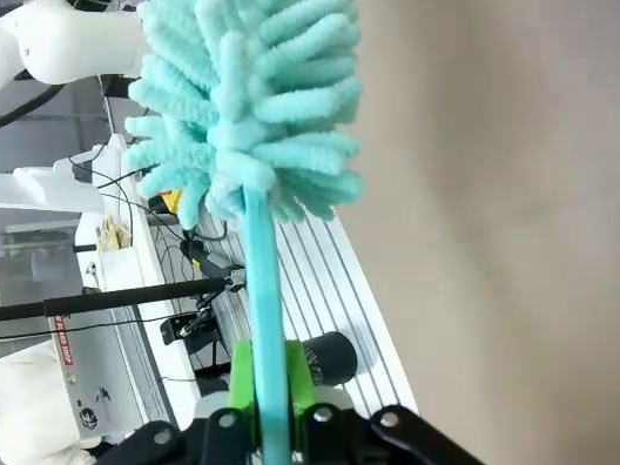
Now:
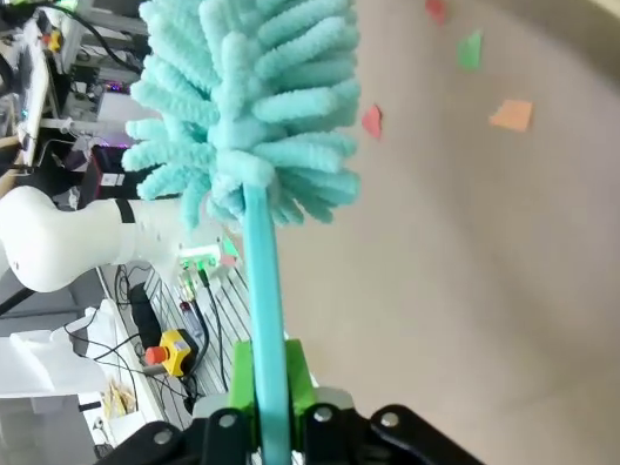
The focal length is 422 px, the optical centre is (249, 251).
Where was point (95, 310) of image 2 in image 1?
[102, 146]
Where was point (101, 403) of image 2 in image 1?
[96, 244]
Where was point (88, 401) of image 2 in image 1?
[84, 242]
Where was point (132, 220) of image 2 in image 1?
hidden
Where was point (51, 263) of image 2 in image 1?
[63, 57]
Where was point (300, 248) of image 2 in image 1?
hidden
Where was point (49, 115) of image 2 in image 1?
out of view
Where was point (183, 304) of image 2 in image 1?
hidden
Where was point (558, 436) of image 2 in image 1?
[593, 252]
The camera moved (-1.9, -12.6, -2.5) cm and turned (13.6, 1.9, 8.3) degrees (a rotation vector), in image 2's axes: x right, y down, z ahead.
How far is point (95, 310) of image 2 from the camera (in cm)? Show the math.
Match in image 1: (102, 146)
Lens distortion: too large to triangulate
Depth ≈ 108.1 cm
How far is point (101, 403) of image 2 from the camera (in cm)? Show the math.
Match in image 1: (96, 244)
Lens distortion: too large to triangulate
Depth ≈ 114.2 cm
